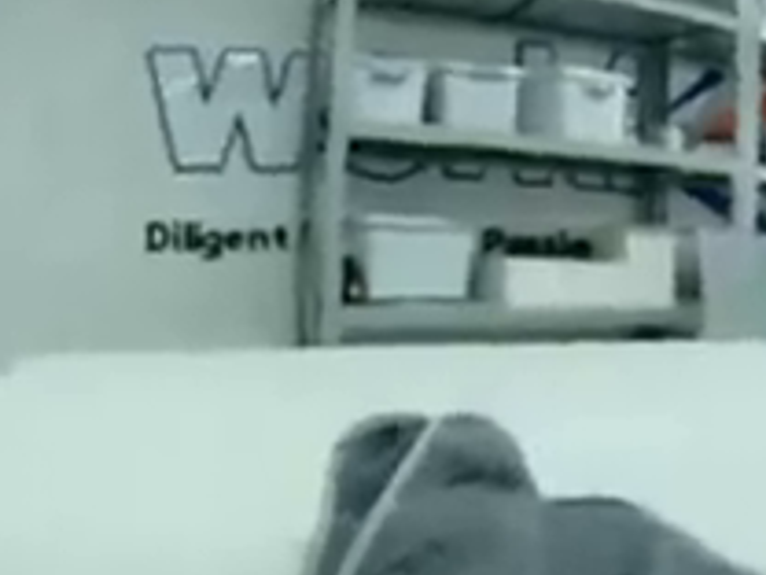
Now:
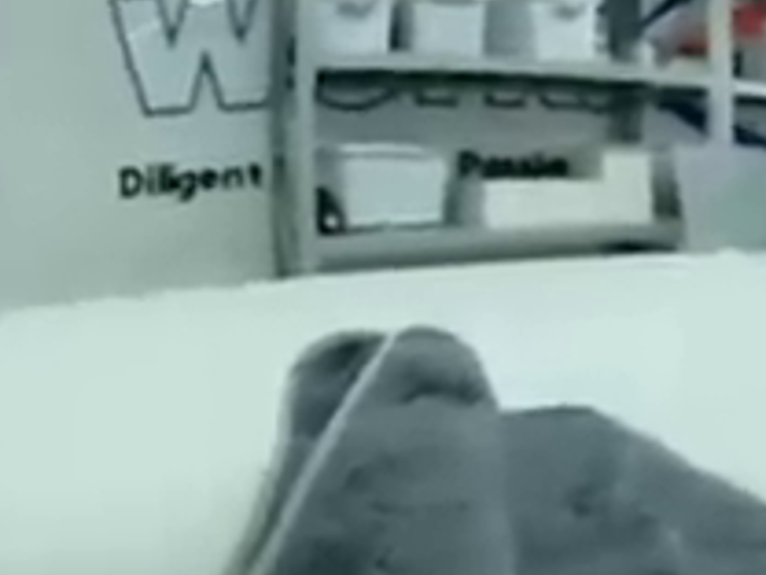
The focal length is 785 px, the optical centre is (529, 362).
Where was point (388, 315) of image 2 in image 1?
[425, 395]
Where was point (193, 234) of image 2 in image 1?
[217, 294]
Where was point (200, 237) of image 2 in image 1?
[224, 298]
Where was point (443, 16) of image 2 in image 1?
[475, 91]
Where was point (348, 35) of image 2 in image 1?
[380, 104]
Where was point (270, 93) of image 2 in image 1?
[301, 158]
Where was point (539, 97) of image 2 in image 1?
[566, 177]
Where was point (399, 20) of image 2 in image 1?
[432, 92]
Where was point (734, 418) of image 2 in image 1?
[763, 512]
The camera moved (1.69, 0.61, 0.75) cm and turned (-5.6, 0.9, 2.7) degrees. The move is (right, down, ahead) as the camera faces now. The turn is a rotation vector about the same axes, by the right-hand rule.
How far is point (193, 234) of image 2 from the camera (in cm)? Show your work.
Same point in image 1: (217, 294)
Lens distortion: too large to triangulate
Estimated depth ≈ 262.6 cm
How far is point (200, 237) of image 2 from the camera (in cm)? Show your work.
Same point in image 1: (224, 298)
Lens distortion: too large to triangulate
Estimated depth ≈ 264.3 cm
